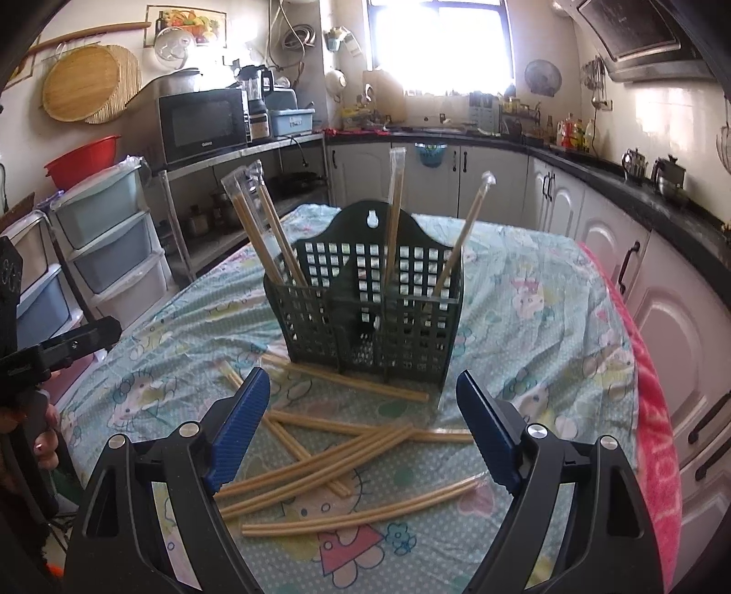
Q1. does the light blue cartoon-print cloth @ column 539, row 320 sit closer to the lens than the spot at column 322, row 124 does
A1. Yes.

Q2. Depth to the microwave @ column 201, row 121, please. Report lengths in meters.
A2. 0.733

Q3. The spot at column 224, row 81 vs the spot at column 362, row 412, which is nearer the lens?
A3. spot at column 362, row 412

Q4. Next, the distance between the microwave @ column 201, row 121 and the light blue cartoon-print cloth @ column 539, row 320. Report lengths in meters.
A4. 1.135

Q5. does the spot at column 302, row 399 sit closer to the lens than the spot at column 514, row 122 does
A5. Yes.

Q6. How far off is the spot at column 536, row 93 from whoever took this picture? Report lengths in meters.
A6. 1.304

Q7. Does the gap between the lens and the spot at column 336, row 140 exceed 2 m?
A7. No.

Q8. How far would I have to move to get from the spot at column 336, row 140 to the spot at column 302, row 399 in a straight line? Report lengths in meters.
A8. 1.701

